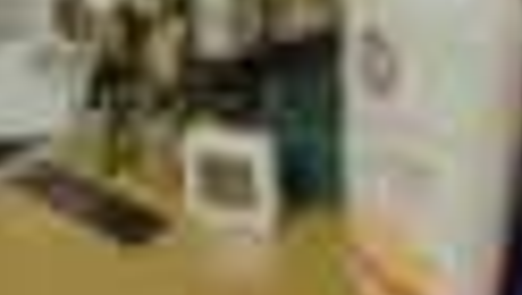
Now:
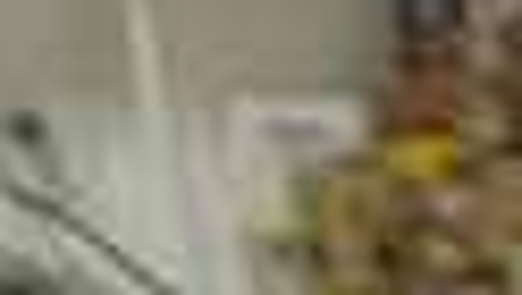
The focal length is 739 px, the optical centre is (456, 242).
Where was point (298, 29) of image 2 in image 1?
out of view
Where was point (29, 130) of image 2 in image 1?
out of view
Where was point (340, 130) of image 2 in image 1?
out of view
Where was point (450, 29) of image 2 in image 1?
out of view
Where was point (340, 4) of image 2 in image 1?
out of view
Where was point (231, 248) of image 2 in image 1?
out of view
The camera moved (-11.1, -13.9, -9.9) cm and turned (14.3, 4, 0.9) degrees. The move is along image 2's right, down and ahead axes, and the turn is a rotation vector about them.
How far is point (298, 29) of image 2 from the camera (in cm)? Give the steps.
In image 1: out of view, so can't triangulate
Depth by eye ≈ 48.4 cm
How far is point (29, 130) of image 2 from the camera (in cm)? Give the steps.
In image 1: out of view, so can't triangulate
Depth by eye ≈ 44.8 cm
